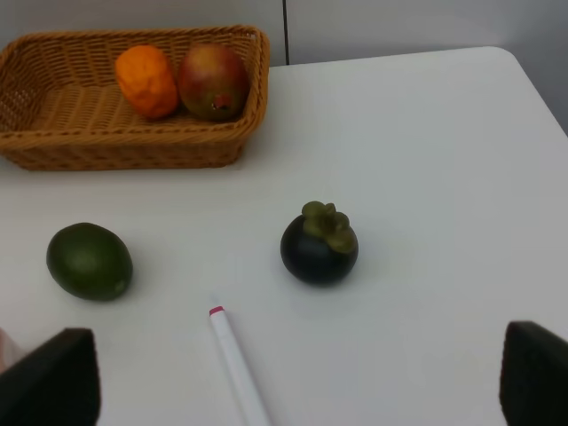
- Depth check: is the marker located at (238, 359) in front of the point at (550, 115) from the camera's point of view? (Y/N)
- Y
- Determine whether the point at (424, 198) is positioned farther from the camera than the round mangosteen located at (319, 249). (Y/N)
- Y
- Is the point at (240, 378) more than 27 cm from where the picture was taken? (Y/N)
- Y
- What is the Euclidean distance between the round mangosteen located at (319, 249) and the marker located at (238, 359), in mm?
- 100 mm
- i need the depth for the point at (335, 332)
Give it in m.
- 0.409 m
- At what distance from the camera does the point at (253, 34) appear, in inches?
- 22.8 in
